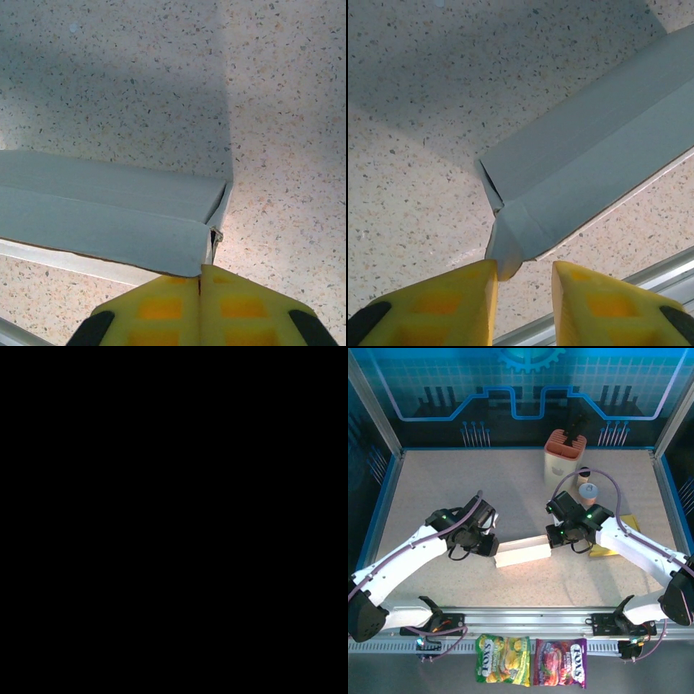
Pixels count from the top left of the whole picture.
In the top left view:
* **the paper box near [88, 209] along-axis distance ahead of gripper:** 1.7 centimeters
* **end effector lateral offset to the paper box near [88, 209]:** 4.0 centimeters to the left
